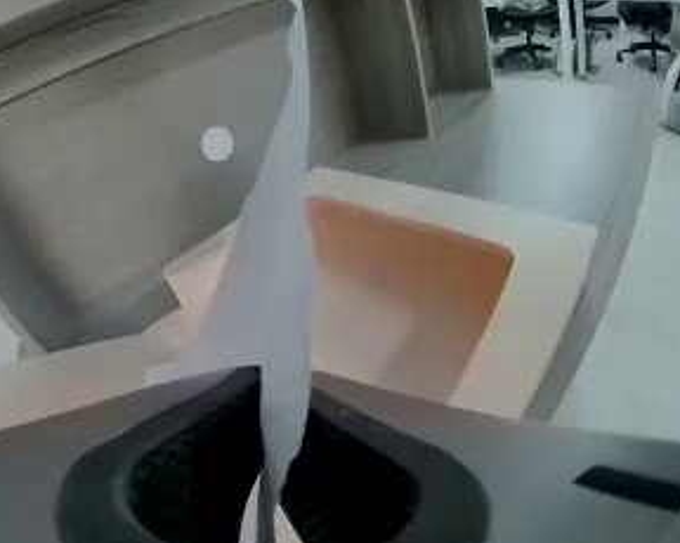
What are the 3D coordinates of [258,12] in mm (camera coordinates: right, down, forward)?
(-104, -370, 419)

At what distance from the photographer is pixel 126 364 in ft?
0.961

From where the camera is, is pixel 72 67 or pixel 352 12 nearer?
pixel 72 67

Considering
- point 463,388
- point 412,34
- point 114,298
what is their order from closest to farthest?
point 463,388
point 114,298
point 412,34

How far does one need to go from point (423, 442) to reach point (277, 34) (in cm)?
55.2

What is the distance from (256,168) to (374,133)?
246 millimetres

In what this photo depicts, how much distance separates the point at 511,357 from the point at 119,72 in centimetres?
47.3

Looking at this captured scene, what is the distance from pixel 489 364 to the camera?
20.7 cm

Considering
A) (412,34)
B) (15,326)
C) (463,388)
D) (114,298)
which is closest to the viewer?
(463,388)

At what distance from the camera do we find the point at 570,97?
586 mm

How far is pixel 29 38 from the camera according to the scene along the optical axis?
0.230m

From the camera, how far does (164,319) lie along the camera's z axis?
363 mm

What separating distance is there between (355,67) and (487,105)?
26.6 cm

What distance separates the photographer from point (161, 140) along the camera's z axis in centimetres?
40.4

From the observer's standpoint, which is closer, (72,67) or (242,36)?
(72,67)

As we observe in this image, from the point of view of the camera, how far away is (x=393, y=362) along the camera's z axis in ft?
1.035

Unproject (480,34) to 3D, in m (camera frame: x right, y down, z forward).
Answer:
(0.310, -0.463, 0.629)

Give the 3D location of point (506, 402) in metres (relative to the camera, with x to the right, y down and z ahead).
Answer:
(0.088, 0.070, 0.189)

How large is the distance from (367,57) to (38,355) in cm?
63.4

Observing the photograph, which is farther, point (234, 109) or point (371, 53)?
point (371, 53)

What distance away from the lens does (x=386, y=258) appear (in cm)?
34.9

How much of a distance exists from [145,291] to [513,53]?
4077 mm

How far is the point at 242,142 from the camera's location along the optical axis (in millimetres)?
489
